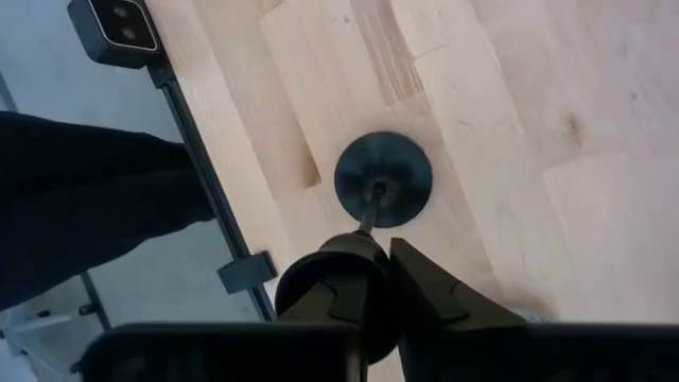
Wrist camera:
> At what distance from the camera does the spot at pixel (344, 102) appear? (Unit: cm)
24.4cm
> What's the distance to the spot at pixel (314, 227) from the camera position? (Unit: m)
0.271m
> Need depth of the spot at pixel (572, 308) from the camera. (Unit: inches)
8.7in
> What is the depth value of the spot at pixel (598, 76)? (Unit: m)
0.193m
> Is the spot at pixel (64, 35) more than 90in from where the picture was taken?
No
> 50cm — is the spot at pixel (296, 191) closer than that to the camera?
Yes
